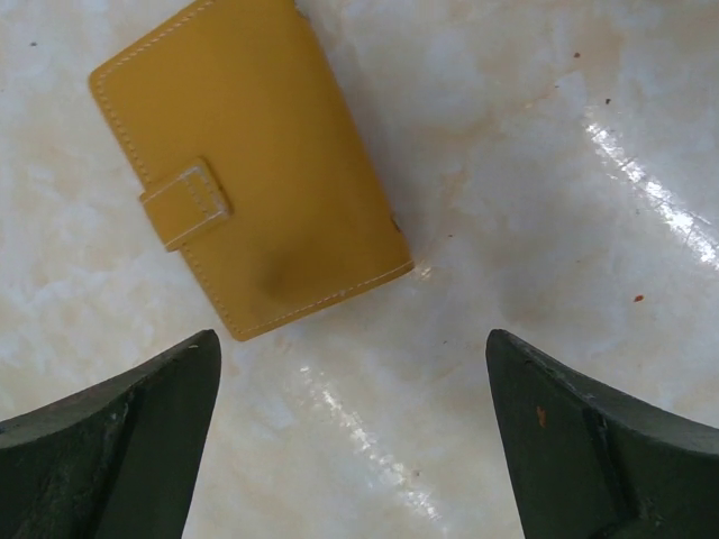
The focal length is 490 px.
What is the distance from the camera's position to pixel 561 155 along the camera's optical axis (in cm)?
14.4

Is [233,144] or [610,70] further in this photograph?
[233,144]

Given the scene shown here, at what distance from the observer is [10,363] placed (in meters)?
0.24

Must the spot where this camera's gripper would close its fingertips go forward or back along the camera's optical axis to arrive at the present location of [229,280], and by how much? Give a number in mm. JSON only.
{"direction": "forward", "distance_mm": 22}

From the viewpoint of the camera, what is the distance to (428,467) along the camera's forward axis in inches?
7.13

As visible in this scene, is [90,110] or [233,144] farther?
[90,110]

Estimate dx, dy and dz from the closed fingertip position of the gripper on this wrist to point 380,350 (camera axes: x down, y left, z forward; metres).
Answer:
(0.008, -0.009, 0.028)

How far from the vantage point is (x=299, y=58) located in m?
0.15

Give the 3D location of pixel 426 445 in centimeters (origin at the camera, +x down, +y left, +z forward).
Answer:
(6.5, -2.5, 18.0)

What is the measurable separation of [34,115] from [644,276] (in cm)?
24.0

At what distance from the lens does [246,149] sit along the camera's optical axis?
0.16 metres

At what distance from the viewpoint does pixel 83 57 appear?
19.1cm

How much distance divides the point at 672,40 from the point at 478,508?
163 mm

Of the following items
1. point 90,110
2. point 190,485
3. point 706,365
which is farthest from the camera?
point 90,110

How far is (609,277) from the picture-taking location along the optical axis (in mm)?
147

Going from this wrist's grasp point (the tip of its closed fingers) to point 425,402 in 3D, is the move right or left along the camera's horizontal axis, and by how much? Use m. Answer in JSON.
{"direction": "right", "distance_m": 0.026}

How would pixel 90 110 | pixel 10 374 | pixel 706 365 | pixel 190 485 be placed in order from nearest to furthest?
1. pixel 190 485
2. pixel 706 365
3. pixel 90 110
4. pixel 10 374

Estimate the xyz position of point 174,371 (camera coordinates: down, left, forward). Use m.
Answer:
(0.023, 0.042, 0.111)

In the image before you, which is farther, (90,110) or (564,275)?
(90,110)

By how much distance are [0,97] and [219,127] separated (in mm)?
124

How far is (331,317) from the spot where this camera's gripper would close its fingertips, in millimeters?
33

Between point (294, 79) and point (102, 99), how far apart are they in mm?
68

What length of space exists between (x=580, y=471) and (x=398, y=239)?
87mm

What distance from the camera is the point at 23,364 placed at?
241mm

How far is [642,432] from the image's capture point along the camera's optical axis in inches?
2.89

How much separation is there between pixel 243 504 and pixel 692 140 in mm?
218

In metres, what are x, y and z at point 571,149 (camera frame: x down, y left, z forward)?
(-0.035, -0.063, 0.143)
